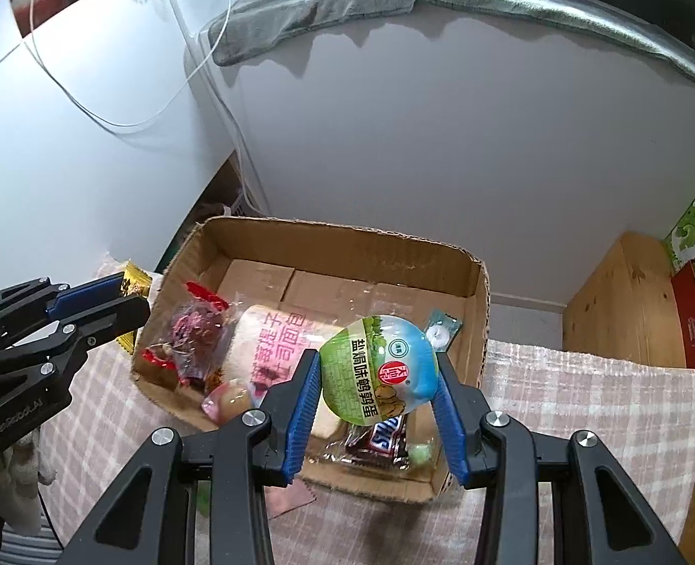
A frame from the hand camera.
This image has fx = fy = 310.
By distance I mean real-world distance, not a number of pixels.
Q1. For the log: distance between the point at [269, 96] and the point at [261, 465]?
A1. Straight-line distance, the point at [269, 96] to the point at [261, 465]: 0.652 m.

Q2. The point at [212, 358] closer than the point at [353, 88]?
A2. Yep

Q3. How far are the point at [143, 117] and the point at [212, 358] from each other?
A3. Taking depth into account, the point at [143, 117] and the point at [212, 358] are 0.488 m apart.

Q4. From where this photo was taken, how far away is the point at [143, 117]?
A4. Relative to the camera, the point at [143, 117] sits at a depth of 0.416 m.

